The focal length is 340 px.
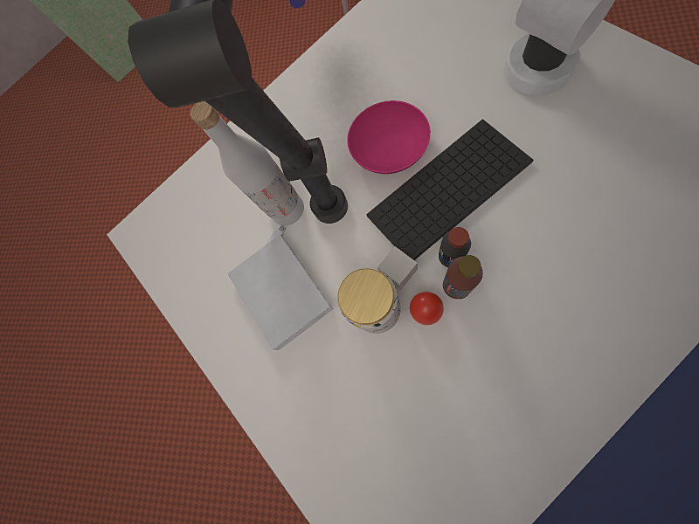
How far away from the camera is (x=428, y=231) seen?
2.038ft

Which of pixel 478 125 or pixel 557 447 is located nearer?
pixel 557 447

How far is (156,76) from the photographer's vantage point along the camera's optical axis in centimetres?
22.4

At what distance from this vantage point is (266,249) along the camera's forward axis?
65.7 cm

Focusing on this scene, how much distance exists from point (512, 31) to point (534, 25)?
0.18 m

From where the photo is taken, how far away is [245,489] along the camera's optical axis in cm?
140.4

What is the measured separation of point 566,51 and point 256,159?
1.801 feet

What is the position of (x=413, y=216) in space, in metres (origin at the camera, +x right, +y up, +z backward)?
(0.122, 0.087, -0.638)

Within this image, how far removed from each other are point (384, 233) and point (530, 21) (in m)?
0.43

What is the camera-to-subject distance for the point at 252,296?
63.6cm

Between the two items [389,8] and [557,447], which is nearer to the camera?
[557,447]

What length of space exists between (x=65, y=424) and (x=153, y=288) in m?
1.52

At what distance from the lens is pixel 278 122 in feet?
1.15

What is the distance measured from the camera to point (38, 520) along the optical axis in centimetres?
153.1

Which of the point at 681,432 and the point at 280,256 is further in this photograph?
the point at 280,256

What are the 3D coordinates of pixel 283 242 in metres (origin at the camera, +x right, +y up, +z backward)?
(-0.129, 0.038, -0.654)

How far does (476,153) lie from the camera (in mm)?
647

